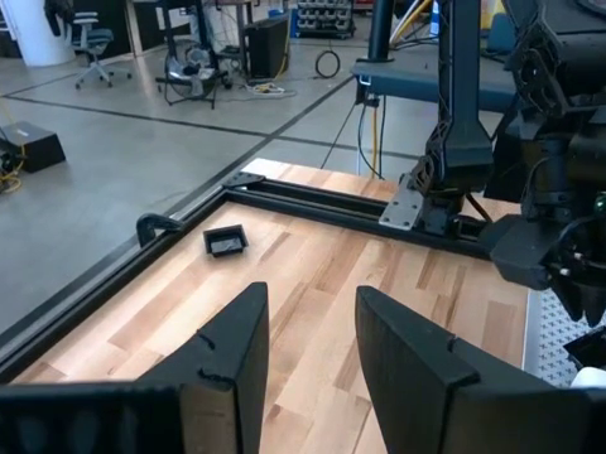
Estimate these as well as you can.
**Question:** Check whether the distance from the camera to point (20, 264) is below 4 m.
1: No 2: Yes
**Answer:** 2

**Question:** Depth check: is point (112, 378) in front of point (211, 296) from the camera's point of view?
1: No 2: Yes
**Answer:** 2

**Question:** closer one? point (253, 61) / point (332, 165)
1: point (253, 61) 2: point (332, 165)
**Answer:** 2

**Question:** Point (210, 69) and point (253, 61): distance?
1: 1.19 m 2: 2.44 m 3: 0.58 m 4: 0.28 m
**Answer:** 3

